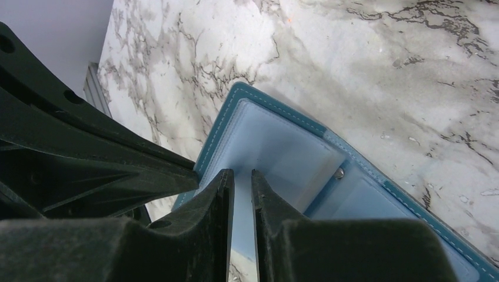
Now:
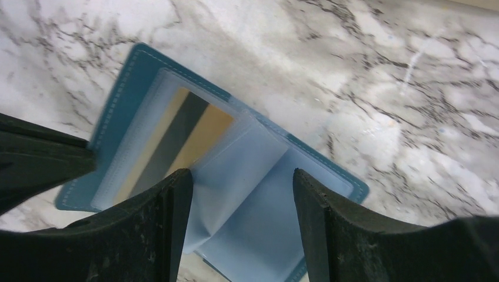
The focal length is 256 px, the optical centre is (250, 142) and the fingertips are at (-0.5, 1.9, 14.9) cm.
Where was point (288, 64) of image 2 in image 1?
[378, 95]
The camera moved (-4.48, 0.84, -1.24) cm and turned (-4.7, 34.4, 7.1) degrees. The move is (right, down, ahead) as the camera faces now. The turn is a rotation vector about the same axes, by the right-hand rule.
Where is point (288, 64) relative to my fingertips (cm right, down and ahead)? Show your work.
Match in image 1: (378, 95)
Lens distortion: small
With the camera's turn undone = (378, 95) rotated by (4.7, -34.4, -7.1) degrees = (208, 73)
Parallax in x = 208 - 288 = -80 px
Pixels from centre = 208 - 250 = -42 px
Depth = (focal length * move right - pixels from centre * move ahead) / parallax = (256 * (-4.48) - (-42) * (-1.24)) / (-80) = (-1146.88 - 52.08) / (-80) = -1198.96 / (-80) = 15.0 cm
Right of the camera = (x - centre x) * depth / focal length = (288 - 250) * 15.0 / 256 = 2.2 cm
Down from the camera = (y - centre y) * depth / focal length = (64 - 142) * 15.0 / 256 = -4.6 cm
From the fingertips = (right, down, depth) - fingertips = (2.2, -4.6, 15.0) - (-0.5, 1.9, 14.9) = (2.7, -6.5, 0.1) cm
If I closed now, would that point be between the fingertips? no
